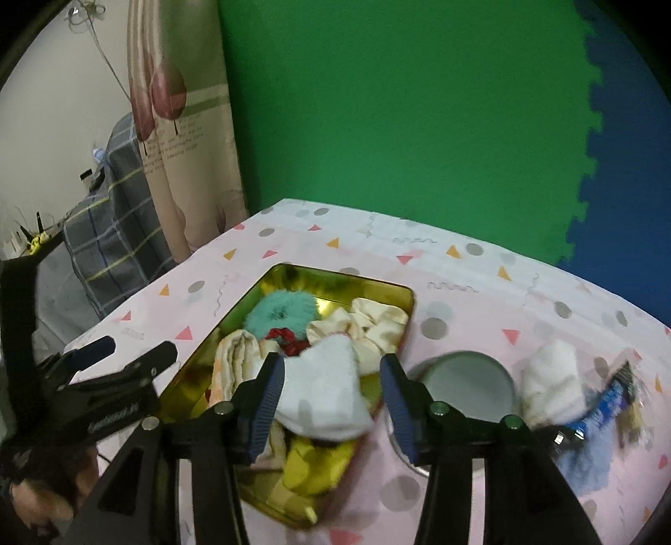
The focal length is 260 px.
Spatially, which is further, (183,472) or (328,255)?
(328,255)

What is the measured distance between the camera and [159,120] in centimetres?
34.8

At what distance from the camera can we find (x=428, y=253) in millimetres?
372

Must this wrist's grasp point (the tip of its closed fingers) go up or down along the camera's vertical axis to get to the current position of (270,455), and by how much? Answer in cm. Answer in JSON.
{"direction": "down", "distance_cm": 9.7}

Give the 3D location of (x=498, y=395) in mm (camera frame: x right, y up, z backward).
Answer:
(132, -84, -159)

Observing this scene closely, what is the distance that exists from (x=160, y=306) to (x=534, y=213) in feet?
2.051

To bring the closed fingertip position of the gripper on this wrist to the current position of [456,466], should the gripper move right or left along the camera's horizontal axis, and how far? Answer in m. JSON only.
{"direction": "right", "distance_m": 0.032}

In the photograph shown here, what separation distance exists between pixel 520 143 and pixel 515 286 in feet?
0.702

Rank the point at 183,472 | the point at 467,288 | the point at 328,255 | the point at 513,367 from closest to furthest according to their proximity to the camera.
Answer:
1. the point at 183,472
2. the point at 513,367
3. the point at 467,288
4. the point at 328,255

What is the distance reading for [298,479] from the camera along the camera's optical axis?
0.149 metres

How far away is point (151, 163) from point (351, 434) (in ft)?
2.020

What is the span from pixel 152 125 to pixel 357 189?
47.8 centimetres

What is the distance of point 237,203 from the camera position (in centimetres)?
64.6

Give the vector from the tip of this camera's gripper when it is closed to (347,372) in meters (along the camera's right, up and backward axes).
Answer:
(0.010, -0.022, -0.044)

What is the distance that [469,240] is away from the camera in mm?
380

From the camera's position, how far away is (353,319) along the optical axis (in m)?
0.260

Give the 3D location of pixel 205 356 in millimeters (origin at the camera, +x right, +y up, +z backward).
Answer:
(-129, -70, -235)

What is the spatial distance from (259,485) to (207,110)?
66.6 cm

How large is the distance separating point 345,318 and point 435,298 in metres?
0.126

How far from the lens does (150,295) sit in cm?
38.7

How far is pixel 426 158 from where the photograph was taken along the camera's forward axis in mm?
369

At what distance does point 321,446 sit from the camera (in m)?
0.163

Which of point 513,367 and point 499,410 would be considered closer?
point 499,410

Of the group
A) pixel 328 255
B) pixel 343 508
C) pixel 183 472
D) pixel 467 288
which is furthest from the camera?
pixel 328 255

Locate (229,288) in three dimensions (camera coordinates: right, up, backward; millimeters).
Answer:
(-154, 1, -369)

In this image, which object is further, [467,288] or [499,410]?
[467,288]

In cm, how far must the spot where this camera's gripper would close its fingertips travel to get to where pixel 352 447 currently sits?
7.5
